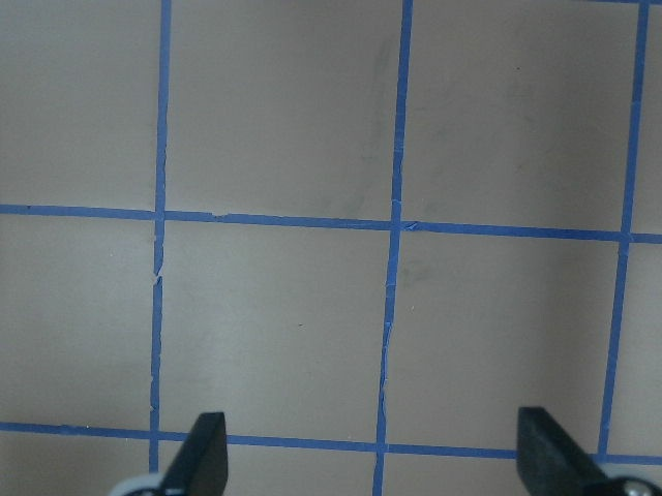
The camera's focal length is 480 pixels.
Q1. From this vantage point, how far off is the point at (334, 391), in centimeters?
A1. 50.9 centimeters.

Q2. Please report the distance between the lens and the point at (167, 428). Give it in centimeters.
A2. 51.5 centimeters.

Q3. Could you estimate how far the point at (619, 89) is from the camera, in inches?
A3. 18.8 inches.

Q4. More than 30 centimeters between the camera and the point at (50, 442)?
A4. Yes.

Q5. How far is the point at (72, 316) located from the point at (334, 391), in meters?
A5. 0.287 meters.

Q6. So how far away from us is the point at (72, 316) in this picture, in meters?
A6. 0.505 meters.

